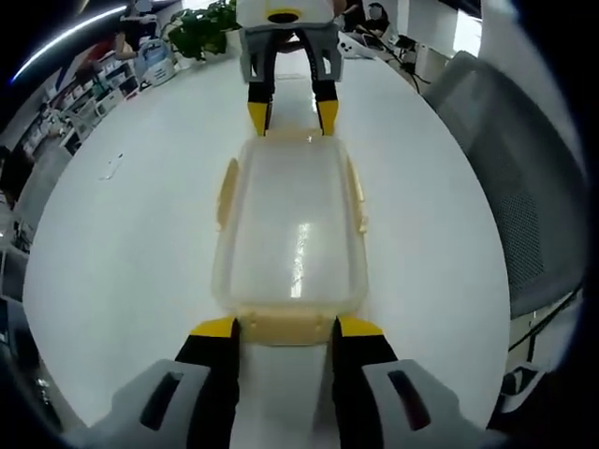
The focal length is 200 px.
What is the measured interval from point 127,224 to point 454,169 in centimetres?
41.2

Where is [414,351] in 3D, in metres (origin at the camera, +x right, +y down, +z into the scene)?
(0.089, 0.094, 0.106)

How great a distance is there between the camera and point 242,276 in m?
0.136

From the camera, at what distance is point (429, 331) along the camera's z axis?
0.111 m

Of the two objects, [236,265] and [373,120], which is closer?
[236,265]

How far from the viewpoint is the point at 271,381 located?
10.6 cm

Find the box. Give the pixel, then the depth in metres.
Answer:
(290, 234), 0.152 metres

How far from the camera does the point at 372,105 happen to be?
25.2cm

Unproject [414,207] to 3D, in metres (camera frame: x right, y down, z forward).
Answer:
(0.112, -0.018, 0.162)

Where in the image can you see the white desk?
(122,253)

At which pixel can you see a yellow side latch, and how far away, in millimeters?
(225, 192), 166 millimeters

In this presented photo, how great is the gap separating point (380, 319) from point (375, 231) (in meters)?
0.071

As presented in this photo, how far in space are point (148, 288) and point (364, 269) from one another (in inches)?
7.46

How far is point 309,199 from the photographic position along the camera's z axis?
0.166 metres

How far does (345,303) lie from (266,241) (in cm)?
7.5

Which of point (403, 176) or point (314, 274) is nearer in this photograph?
point (314, 274)

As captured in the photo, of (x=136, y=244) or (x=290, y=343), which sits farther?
(x=136, y=244)

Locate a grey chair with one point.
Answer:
[524, 215]

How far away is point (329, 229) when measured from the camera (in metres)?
0.149

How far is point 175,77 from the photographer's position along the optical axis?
497mm

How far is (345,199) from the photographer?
16.1 cm

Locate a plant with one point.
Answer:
[198,28]
